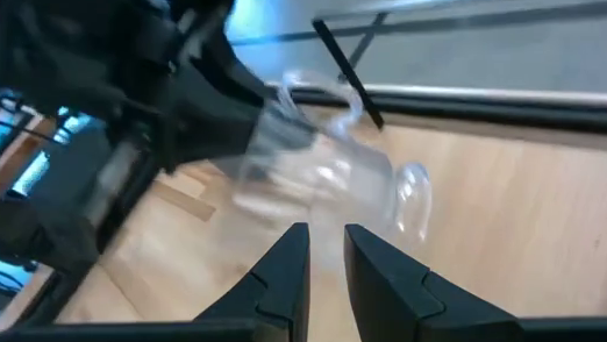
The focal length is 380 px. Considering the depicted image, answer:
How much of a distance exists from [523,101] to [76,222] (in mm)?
358

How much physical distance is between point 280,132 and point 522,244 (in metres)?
0.18

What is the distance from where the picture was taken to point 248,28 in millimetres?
3062

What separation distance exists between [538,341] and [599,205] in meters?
0.26

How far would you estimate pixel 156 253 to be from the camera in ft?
1.77

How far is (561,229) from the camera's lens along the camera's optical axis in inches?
9.53

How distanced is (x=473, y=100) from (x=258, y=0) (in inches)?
128.57

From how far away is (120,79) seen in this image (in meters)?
0.17

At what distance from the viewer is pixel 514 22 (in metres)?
1.59

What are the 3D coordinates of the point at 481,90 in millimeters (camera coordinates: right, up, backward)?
(181, 82, -387)

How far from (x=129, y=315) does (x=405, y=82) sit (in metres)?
1.55

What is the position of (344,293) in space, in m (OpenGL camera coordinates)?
(0.032, -0.097, -0.298)

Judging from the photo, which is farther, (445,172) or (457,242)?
(445,172)

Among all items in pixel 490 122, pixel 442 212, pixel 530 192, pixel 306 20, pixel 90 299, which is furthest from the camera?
pixel 306 20

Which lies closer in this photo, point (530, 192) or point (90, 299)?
point (530, 192)

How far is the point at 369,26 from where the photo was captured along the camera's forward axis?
2153 mm

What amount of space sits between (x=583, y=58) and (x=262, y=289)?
5.452ft

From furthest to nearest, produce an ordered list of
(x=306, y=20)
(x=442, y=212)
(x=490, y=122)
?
1. (x=306, y=20)
2. (x=490, y=122)
3. (x=442, y=212)

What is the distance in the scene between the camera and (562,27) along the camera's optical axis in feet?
4.78

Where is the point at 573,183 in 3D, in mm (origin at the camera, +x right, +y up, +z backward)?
(180, -8, -253)

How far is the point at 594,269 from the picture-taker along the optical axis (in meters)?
0.22

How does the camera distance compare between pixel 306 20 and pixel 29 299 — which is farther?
pixel 306 20

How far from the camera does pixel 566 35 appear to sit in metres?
1.43
